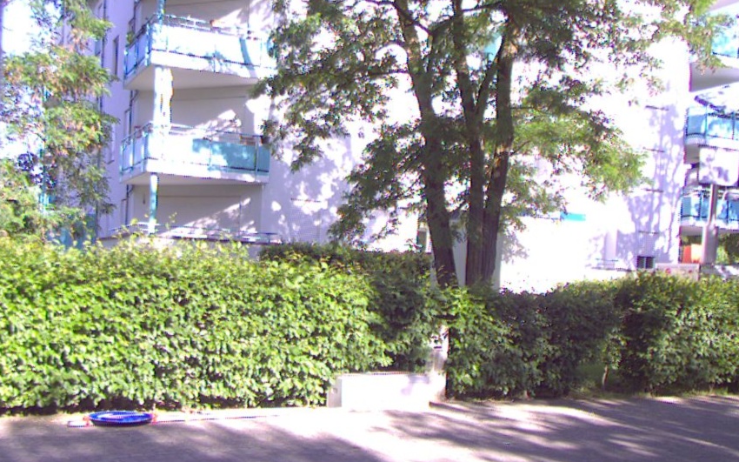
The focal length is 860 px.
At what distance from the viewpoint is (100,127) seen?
13.1 metres

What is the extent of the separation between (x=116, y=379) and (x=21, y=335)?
3.15 ft

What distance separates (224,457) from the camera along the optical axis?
607cm

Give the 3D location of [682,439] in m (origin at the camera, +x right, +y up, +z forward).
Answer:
(2.84, -1.86, 8.16)

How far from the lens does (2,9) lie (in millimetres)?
1855

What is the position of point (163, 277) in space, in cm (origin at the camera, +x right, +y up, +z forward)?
(-192, -41, 782)

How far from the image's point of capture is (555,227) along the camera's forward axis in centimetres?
2145

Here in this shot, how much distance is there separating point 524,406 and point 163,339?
4037 mm

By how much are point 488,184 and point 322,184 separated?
9.83 meters

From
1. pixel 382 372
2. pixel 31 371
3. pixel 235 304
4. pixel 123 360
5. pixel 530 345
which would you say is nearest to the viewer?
pixel 31 371

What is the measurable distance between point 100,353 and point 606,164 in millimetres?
11643

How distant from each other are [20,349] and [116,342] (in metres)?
0.84

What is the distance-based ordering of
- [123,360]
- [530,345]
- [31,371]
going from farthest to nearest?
[530,345], [123,360], [31,371]

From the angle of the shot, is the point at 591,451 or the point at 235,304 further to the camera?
the point at 235,304

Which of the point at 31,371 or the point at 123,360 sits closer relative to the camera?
the point at 31,371

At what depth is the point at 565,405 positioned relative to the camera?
9893 mm

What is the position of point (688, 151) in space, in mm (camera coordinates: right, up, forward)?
(12168, 2813, 35521)

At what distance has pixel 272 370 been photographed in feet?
28.2

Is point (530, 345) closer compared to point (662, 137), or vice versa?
point (530, 345)

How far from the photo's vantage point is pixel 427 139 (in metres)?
17.0

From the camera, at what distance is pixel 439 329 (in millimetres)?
9978

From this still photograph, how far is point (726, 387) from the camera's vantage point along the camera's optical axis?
12730 millimetres

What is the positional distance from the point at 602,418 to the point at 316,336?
311 cm
